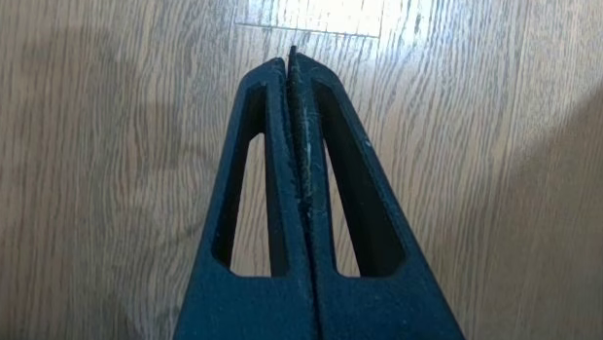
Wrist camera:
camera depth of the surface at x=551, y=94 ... 591 mm
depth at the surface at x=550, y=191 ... 611 mm
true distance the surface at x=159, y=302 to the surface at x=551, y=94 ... 410 mm
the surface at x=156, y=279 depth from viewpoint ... 581 mm
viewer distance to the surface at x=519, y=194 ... 608 mm
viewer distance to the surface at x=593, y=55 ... 587 mm
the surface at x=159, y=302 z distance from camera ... 587 mm
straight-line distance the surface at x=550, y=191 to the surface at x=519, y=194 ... 29 mm
